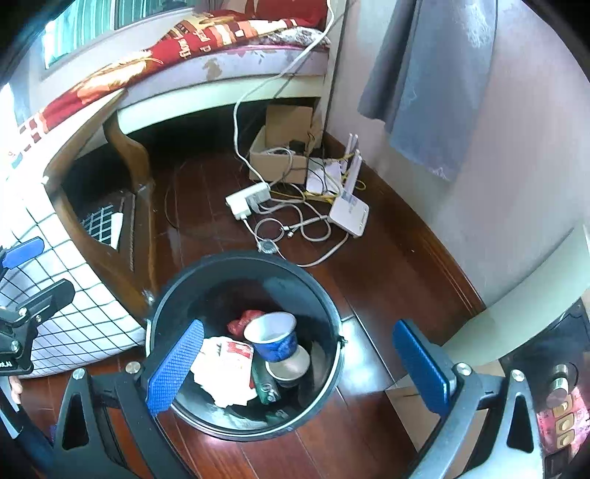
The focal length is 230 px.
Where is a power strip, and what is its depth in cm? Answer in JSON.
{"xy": [247, 201], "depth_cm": 65.7}
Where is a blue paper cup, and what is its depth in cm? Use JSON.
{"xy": [275, 337], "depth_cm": 34.0}
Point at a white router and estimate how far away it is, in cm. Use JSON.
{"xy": [349, 214], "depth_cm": 66.6}
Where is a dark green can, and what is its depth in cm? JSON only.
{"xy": [264, 387], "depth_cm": 36.1}
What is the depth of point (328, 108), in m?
0.836
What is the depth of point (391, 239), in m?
0.677
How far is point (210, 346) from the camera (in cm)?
34.3
